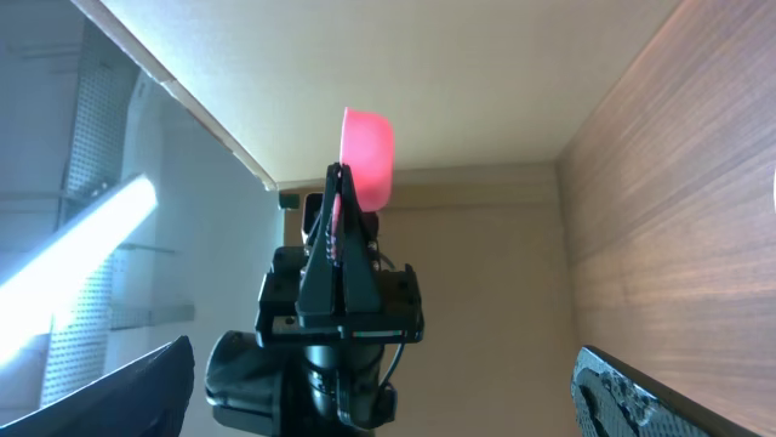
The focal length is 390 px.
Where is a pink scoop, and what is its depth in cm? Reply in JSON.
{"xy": [367, 131], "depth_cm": 26.1}
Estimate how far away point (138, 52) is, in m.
0.595
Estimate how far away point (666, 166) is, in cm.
56.3
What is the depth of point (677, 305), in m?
0.556
